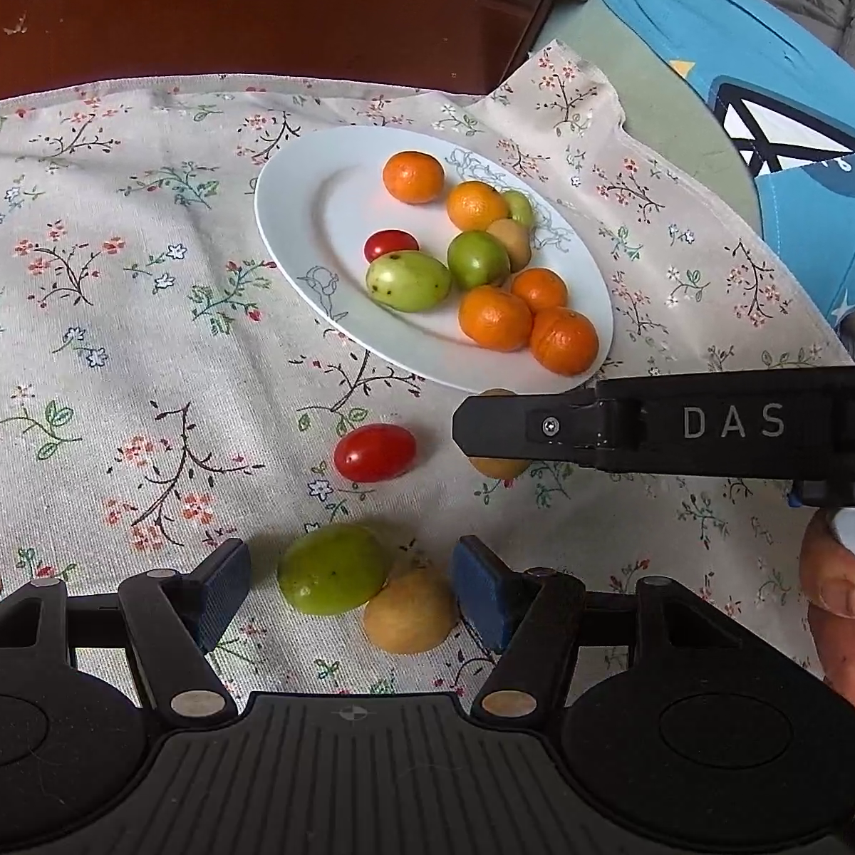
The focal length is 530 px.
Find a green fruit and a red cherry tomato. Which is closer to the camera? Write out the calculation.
Green fruit: pixel (333, 571), depth ≈ 15.1 cm
Red cherry tomato: pixel (375, 454), depth ≈ 18.3 cm
Comparison: 15.1 < 18.3
Closer to the camera: green fruit
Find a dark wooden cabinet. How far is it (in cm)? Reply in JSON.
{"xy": [211, 6], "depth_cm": 23.9}
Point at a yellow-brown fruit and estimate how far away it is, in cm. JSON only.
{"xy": [412, 613], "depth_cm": 14.9}
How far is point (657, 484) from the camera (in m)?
0.23
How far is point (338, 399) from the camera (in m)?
0.21
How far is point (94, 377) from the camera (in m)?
0.18
